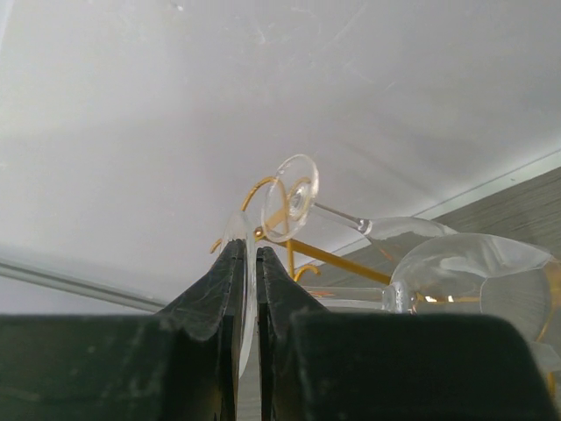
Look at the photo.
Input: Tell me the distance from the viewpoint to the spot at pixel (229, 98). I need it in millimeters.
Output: ~434 mm
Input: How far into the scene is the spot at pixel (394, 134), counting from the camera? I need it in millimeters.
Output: ~479 mm
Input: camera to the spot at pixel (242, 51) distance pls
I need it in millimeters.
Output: ~385 mm
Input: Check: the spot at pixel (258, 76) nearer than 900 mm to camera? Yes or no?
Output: Yes
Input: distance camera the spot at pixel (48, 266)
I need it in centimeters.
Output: ~80 cm
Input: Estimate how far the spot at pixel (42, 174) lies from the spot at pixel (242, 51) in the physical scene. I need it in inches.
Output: ~15 in
